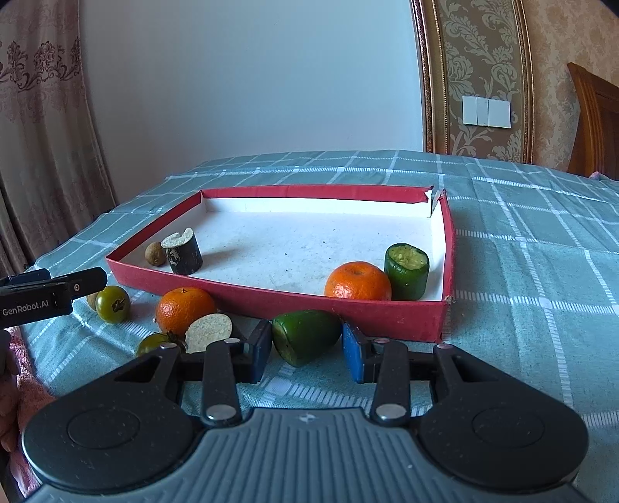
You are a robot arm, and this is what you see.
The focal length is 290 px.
Q: Pixel (335, 369) further away than pixel (203, 79)? (Y/N)
A: N
Q: is pixel (158, 57) further away than 1.7 m from cam
(Y/N)
A: N
Q: Kindly provide the distance between pixel (499, 418) and pixel (176, 48).
A: Best guess: 1.129 m.
Q: depth of pixel (320, 13)
A: 0.631 m.
Q: Compute the depth of pixel (499, 418) in camera coordinates.
A: 0.046 m from the camera.
Q: Determine the distance from pixel (335, 369) to pixel (320, 13).
A: Roughly 0.924 m in a straight line.
Q: What is the distance between the camera and pixel (84, 261)?
A: 0.335 m or so.
